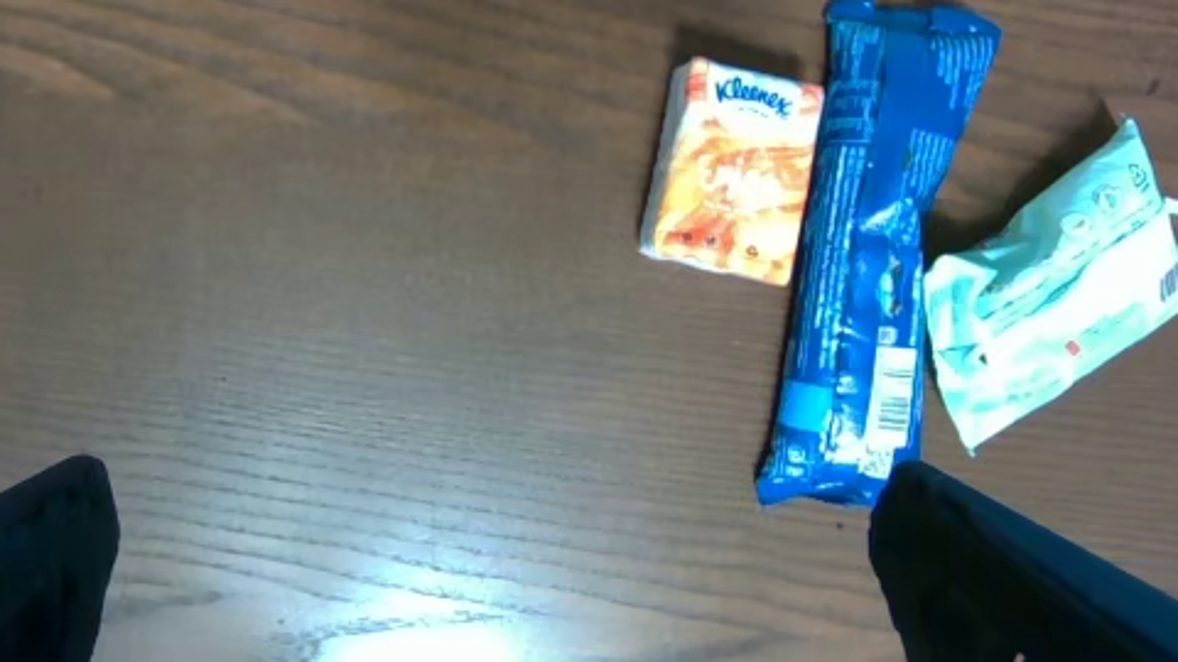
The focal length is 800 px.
In the real world, how long is the green packet? No need to be exact.
11 cm
Confirm or deny: the green packet is wider than 8.8 cm.
no
what depth is the green packet at
No need to be exact.
28 cm
